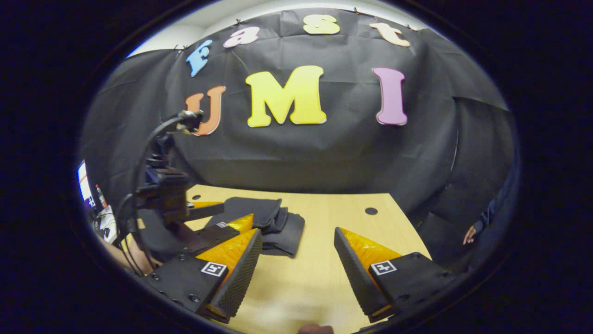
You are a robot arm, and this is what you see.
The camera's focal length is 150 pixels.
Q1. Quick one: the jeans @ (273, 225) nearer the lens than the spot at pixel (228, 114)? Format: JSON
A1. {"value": true}

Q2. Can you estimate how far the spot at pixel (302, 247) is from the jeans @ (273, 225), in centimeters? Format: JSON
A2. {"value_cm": 11.7}

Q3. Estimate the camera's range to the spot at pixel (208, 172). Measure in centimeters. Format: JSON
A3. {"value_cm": 75.6}

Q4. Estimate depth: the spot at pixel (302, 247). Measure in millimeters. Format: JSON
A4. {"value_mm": 387}

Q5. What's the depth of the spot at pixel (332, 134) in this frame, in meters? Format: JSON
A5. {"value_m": 0.574}

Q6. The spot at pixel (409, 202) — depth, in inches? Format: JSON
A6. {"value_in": 24.0}

